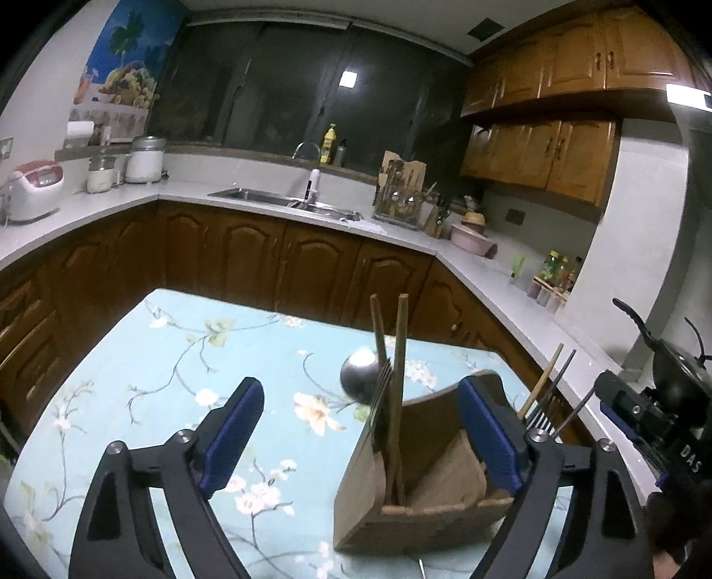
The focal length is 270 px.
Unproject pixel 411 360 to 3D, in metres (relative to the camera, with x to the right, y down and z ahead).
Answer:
(0.100, 0.115, 0.504)

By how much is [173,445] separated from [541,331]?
94.1cm

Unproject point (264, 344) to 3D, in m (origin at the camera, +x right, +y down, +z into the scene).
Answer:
(-0.144, 0.073, 0.425)

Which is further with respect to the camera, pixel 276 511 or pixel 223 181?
pixel 223 181

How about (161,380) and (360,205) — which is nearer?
(161,380)

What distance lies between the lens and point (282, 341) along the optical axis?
448 mm

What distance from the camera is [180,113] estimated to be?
1370mm

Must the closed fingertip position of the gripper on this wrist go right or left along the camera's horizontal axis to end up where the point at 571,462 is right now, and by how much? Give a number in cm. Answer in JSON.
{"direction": "right", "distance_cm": 6.0}

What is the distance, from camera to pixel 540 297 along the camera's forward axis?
1.051 meters

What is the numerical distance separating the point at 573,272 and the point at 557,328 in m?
0.394

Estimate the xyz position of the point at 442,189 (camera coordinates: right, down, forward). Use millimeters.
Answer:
(596, -758, 1823)

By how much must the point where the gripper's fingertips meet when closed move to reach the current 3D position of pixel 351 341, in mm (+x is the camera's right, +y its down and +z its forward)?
(-9, 43, 370)

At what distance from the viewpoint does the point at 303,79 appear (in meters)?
1.428

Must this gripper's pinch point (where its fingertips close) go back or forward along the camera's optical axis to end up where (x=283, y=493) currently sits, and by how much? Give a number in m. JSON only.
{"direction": "forward", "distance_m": 0.089}

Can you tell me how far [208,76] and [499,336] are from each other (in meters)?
2.265

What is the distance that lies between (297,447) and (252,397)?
0.220 m

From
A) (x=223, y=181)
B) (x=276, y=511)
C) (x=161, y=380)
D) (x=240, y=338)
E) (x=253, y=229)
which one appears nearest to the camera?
(x=276, y=511)

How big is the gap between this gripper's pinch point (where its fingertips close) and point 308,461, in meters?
0.198

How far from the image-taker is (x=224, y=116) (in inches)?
57.27

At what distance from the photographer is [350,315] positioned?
1364 millimetres

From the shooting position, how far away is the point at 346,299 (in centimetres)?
133.2

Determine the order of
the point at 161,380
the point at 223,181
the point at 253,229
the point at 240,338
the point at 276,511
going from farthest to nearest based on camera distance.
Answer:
the point at 223,181 → the point at 253,229 → the point at 240,338 → the point at 161,380 → the point at 276,511

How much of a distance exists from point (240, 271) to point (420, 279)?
0.849m

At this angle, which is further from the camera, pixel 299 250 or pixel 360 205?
pixel 360 205

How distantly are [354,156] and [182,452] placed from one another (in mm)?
1874

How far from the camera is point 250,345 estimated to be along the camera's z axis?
16.30 inches

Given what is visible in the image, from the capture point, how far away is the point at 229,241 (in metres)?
1.169
